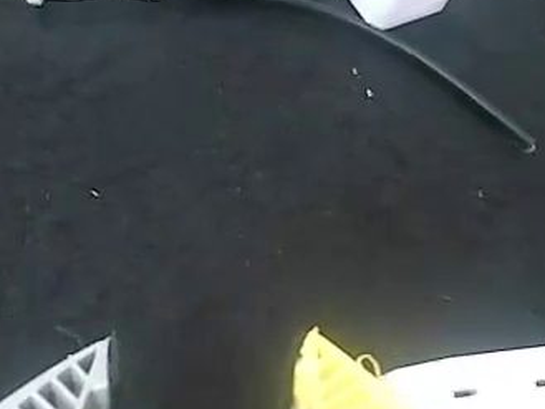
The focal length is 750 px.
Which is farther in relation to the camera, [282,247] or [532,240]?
[532,240]

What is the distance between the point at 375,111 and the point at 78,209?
9.5cm

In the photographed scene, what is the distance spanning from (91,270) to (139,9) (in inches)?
3.43

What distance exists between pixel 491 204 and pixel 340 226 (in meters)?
0.05

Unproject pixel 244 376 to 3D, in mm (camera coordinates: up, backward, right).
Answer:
(-43, -184, -7)

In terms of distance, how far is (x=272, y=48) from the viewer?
0.23 m

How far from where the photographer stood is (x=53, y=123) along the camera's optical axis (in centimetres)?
20.3

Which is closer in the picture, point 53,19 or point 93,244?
point 93,244

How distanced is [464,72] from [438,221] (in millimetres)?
57

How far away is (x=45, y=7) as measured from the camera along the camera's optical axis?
220 millimetres

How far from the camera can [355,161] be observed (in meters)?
0.22

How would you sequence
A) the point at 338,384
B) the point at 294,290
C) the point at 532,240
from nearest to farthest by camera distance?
the point at 338,384 → the point at 294,290 → the point at 532,240

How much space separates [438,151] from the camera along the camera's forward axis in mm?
233

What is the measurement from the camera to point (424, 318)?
205mm

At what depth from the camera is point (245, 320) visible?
19.1 cm

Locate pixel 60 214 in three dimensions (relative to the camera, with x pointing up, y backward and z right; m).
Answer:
(-0.002, -0.191, -0.055)

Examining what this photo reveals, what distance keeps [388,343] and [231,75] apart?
9.0 cm

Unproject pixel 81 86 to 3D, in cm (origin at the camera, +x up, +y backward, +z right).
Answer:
(3.3, -21.1, -5.4)

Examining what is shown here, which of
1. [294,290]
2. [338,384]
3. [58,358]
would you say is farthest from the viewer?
[294,290]

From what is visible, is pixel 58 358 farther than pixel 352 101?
No

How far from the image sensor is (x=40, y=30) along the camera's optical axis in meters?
0.22

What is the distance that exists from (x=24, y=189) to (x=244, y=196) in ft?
0.19

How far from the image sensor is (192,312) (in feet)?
0.62
